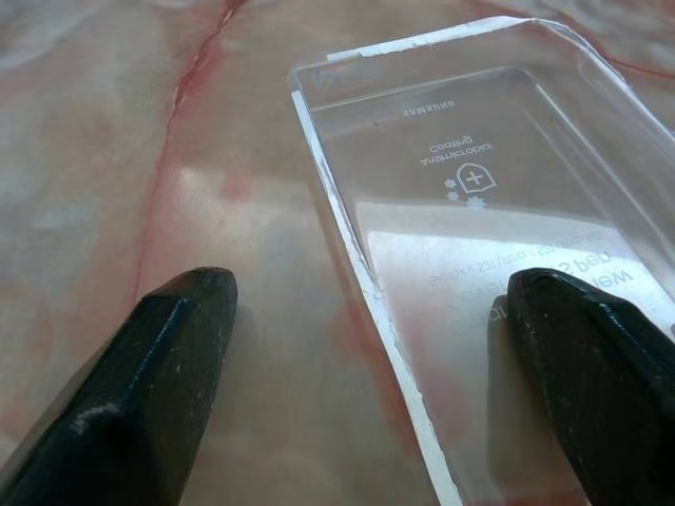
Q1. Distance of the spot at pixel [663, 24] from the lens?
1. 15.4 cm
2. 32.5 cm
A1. 1

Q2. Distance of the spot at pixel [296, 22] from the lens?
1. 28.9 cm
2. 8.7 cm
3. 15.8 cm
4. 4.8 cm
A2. 3

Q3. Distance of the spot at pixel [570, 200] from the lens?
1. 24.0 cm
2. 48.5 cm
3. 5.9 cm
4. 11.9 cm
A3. 4

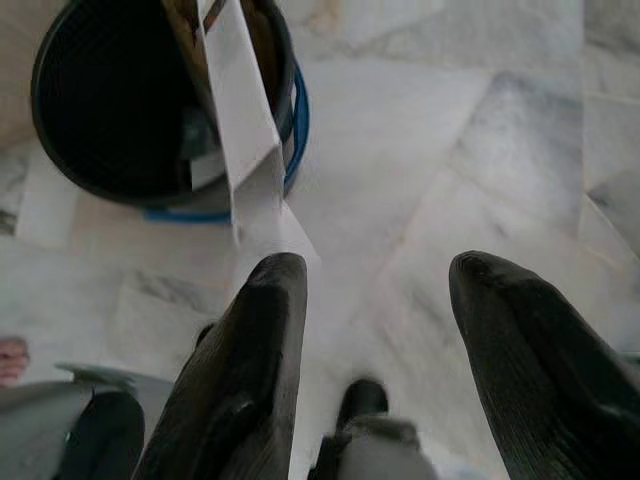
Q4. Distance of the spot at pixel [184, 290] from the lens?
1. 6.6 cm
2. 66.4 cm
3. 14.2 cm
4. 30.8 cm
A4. 2

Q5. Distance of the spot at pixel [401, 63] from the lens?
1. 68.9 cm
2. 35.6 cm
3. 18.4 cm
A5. 1

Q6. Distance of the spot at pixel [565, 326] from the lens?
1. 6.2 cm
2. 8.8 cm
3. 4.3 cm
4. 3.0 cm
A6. 1

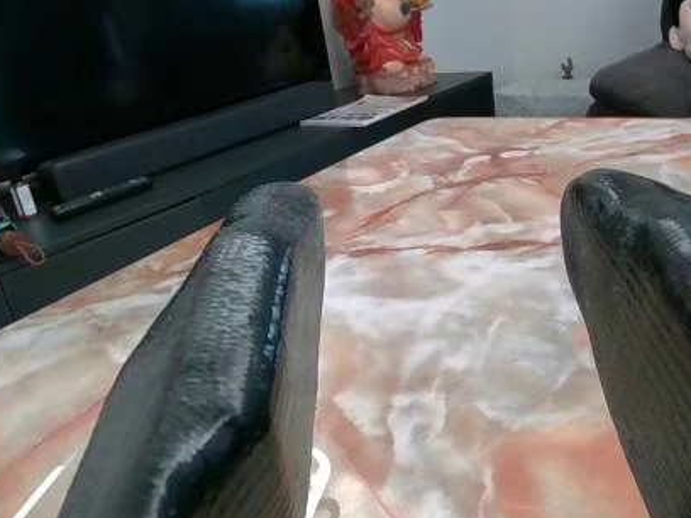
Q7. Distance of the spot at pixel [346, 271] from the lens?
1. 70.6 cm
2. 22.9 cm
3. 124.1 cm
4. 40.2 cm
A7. 4

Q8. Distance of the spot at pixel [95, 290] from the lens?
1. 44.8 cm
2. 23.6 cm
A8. 1

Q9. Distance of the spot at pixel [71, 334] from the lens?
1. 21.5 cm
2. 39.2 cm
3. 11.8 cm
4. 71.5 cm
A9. 2

